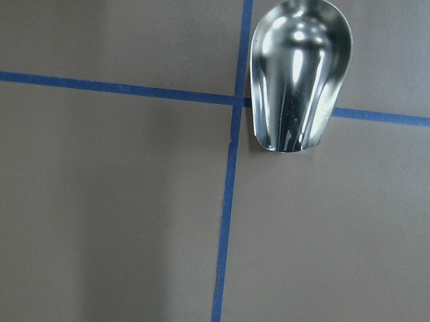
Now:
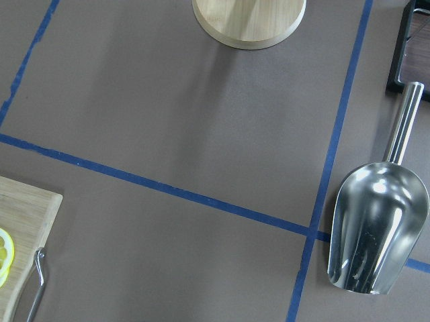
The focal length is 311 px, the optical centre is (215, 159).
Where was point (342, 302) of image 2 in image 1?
[278, 165]
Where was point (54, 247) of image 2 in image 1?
out of view
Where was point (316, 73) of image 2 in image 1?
out of view
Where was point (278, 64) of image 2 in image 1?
out of view
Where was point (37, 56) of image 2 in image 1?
out of view
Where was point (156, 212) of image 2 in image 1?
[66, 111]
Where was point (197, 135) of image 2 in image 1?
[92, 15]
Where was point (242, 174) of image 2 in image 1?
[153, 51]
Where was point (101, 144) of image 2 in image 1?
out of view
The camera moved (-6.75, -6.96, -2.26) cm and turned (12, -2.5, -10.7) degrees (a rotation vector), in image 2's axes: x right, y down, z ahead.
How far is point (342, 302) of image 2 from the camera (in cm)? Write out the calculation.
In image 1: (278, 165)
Lens distortion: small
Corrected for the turn = (278, 165) rotated by (-12, 2.5, 10.7) degrees = (286, 245)
Parallax in y = 245 - 302 = -57 px
Pixels from centre = 245 - 159 = 86 px
Depth = (focal length * move down - pixels from centre * move ahead) / parallax = (311 * (-6.96) - 86 * (-2.26)) / (-57) = (-2164.56 - (-194.36)) / (-57) = -1970.2 / (-57) = 34.6 cm
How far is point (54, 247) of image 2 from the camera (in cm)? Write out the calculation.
In image 1: out of view, so can't triangulate
Estimated depth ≈ 35.0 cm
